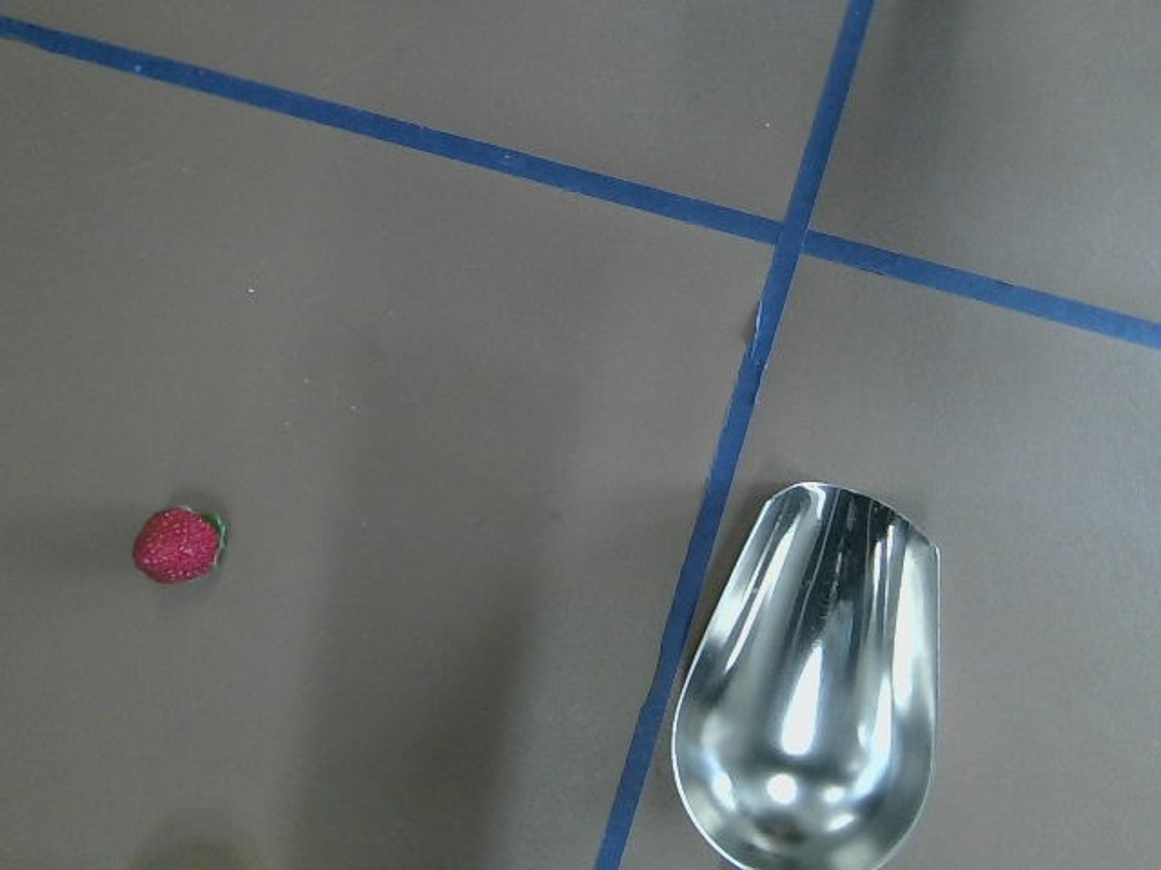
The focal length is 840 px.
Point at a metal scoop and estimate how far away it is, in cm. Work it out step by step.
Location: (813, 673)
Edges: (686, 676), (936, 676)
Size in the image = 936 - 686 = 250 px
True size ~ 9.8 cm
Depth = focal length * true size / size in the image = 840 * 9.8 / 250 = 32.9 cm
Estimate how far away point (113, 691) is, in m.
0.366
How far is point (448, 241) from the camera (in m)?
0.352
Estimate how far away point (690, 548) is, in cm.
35.0
